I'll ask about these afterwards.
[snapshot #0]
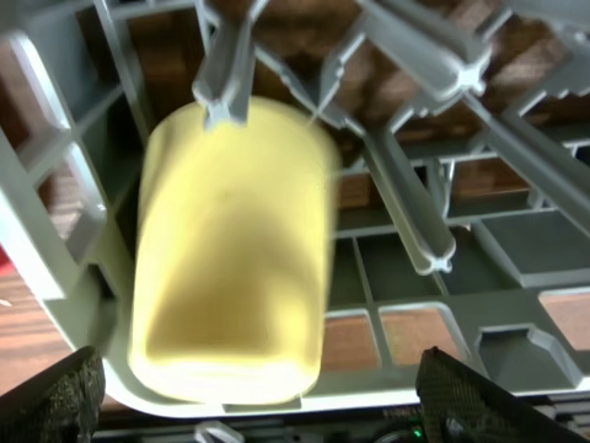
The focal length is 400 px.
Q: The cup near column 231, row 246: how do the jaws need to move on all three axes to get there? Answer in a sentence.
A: 8 mm left, 16 mm up and 30 mm forward to get there.
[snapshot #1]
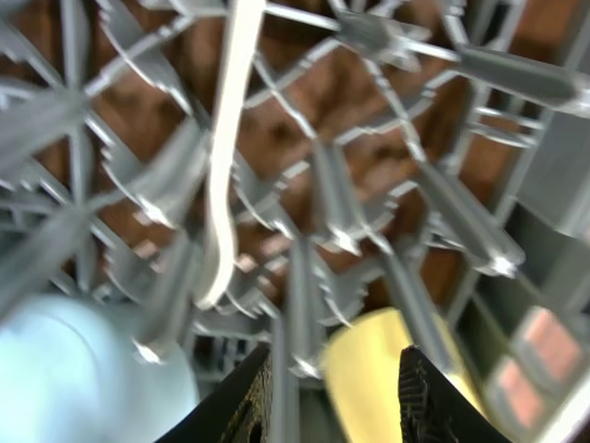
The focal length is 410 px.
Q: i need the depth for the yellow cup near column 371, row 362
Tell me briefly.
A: Estimated at 199 mm.
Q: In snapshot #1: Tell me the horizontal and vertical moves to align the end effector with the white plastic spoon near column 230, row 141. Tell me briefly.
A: 41 mm left and 32 mm up.
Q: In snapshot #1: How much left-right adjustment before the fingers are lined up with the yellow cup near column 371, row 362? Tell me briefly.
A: About 17 mm right.
